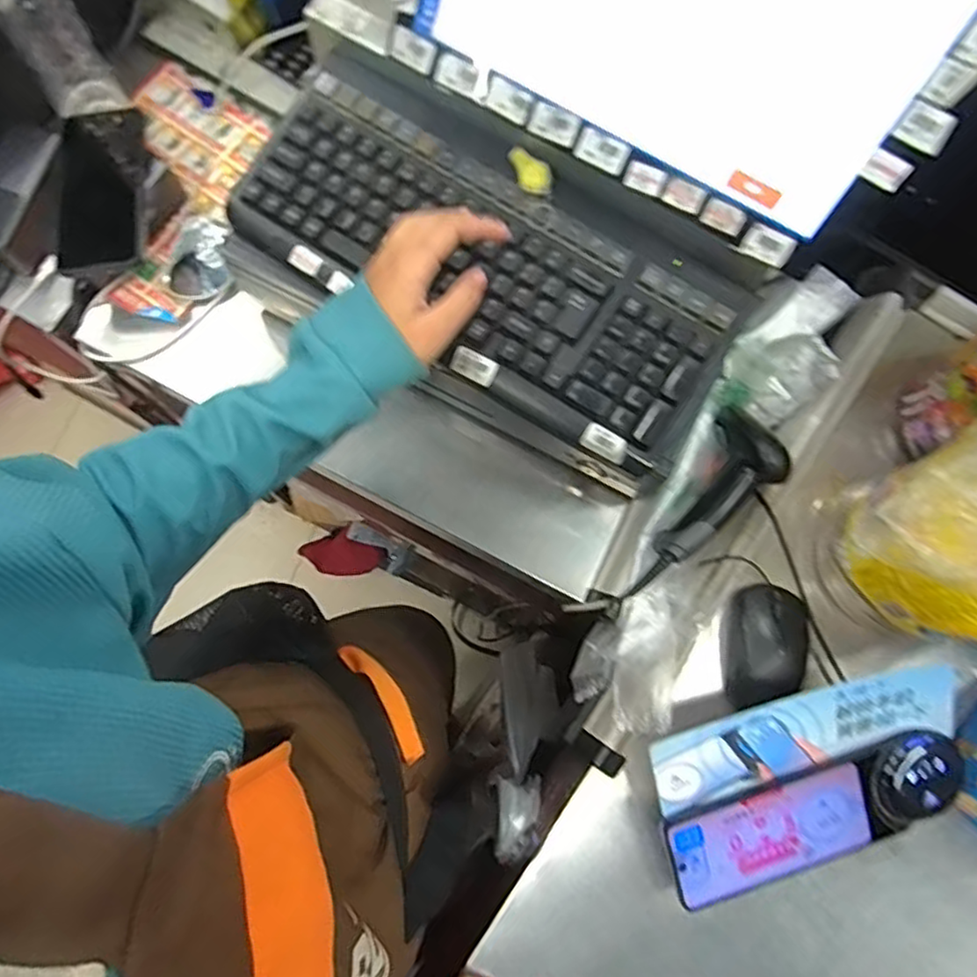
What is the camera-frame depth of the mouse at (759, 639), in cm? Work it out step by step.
Edges: (765, 582), (765, 703)
Actual span across the line of sight ≈ 10.3 cm
Span in pixels = 703 − 582 = 121 px
Focal length ≈ 670 px
Distance from the camera = focal length × actual span / span in pixels = 670 × 10.3 / 121 = 57.0 cm
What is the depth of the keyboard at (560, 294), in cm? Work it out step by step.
Edges: (262, 147), (708, 392)
Actual span across the line of sight ≈ 38.7 cm
Span in pixels = √((708 − 262)² + (392 − 147)²) = 509 px
Distance from the camera = focal length × actual span / span in pixels = 670 × 38.7 / 509 = 50.9 cm
